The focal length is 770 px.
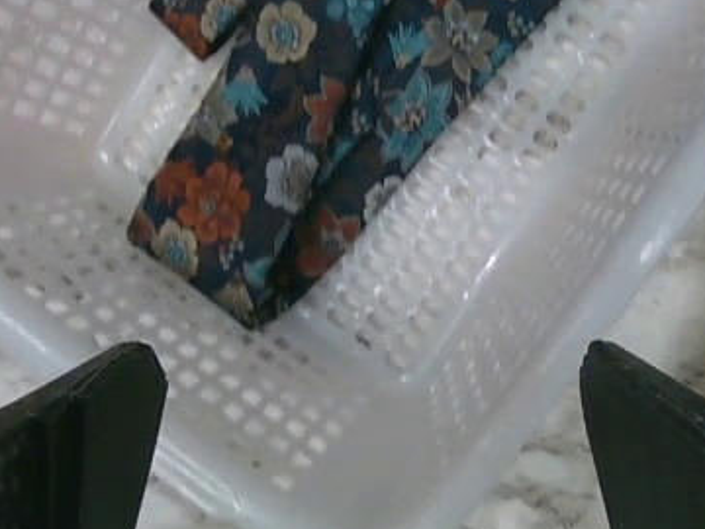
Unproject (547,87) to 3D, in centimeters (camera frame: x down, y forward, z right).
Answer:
(-7.5, 31.8, 8.2)

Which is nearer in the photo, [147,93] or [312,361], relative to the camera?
[312,361]

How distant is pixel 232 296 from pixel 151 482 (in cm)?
12.1

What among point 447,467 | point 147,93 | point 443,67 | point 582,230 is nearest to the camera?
point 447,467

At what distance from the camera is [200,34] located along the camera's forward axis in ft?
1.090

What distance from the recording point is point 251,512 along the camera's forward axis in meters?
0.248

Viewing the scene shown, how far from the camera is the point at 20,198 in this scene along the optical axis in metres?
0.319

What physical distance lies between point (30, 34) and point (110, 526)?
0.249 meters

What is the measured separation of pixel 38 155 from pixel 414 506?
22.2cm

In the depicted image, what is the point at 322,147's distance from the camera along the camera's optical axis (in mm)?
319

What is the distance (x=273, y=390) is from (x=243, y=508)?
0.058 metres

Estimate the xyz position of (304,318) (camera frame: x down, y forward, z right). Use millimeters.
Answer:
(24, 347, -21)

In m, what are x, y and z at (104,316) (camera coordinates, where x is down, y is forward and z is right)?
(0.019, 0.291, -0.092)

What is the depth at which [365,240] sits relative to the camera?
0.340 meters

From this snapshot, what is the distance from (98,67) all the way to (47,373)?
0.150 m

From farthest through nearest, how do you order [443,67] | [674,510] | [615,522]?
[443,67] → [615,522] → [674,510]

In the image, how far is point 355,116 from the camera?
1.069ft

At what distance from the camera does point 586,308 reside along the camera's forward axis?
0.725ft

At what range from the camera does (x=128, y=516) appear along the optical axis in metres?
0.133

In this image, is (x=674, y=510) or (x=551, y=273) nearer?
(x=674, y=510)

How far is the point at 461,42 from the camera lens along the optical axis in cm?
31.8

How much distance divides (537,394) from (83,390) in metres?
0.145

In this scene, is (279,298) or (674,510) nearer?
(674,510)
